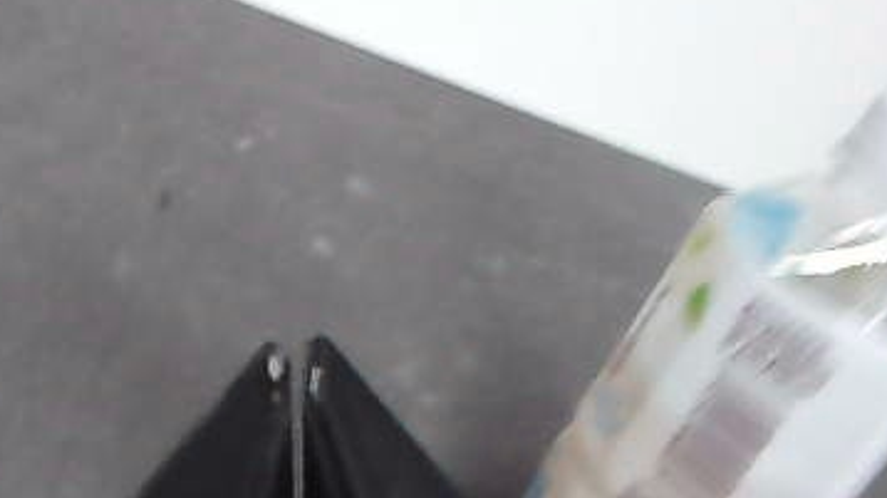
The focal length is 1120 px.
Centering the tool tip on the bottle calls for a sideways translation of 10.5 cm right.
The bottle sits 23.8 cm from the camera.
